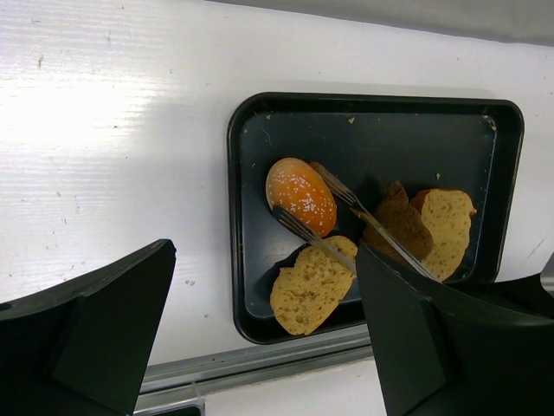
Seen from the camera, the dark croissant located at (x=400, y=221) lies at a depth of 33.0 cm.
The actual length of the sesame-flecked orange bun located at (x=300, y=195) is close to 7.0 cm.
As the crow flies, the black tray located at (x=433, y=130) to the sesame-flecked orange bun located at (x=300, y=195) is 18.6 cm.
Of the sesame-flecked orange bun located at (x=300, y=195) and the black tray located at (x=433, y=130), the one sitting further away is the black tray.
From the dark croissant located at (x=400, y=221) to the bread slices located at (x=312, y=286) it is 10.7 cm.
